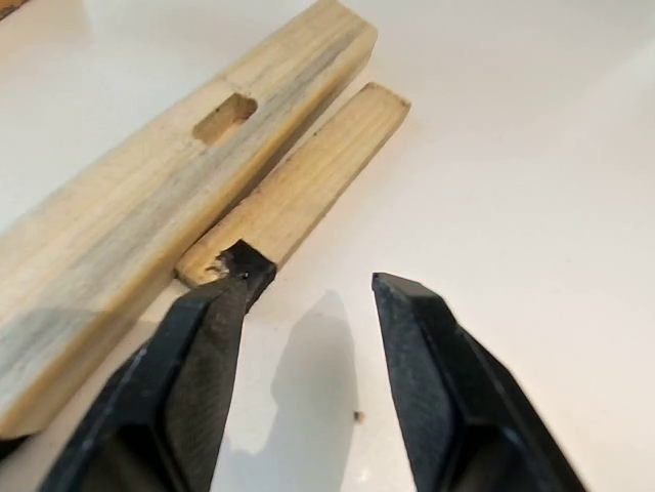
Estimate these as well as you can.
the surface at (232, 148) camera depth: 0.121 m.
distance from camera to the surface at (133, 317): 0.107 m.
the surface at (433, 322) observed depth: 0.067 m.
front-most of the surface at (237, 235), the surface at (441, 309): The surface at (441, 309).
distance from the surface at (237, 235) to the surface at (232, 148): 0.035 m.
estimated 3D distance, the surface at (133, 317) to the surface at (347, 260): 0.082 m.
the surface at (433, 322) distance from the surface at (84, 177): 0.119 m.
